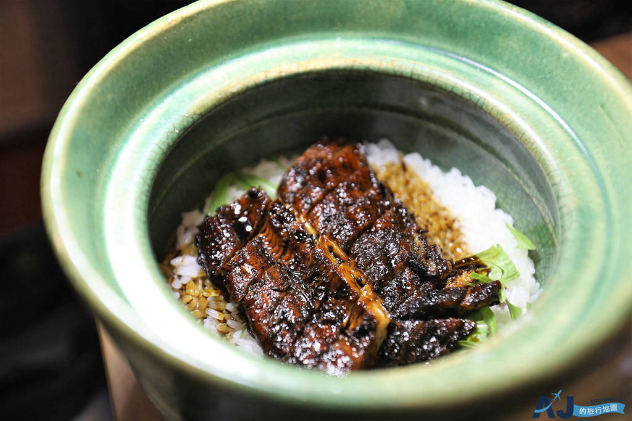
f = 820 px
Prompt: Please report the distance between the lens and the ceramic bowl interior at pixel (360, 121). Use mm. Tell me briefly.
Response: Looks like 307 mm.

